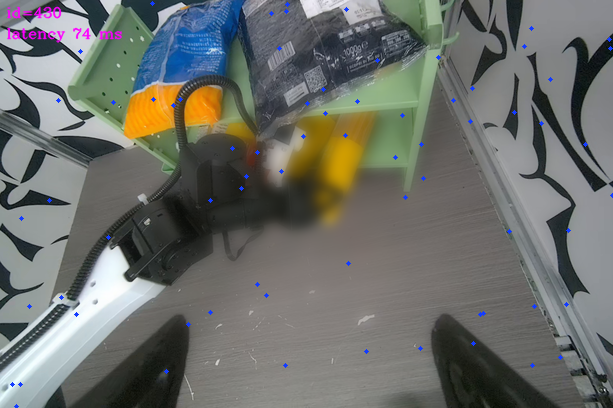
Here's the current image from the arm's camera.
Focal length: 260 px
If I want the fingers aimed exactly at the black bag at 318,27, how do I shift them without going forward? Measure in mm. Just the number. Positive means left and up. -10, 101
